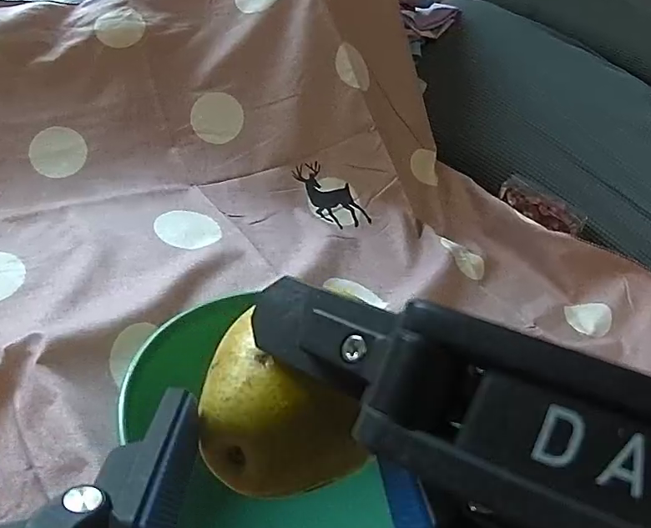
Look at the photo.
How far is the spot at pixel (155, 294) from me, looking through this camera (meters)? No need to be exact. Depth: 0.38 metres.
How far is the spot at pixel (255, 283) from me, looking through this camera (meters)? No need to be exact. Depth: 0.45 metres.
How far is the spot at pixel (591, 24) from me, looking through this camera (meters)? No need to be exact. Depth: 0.76 metres.
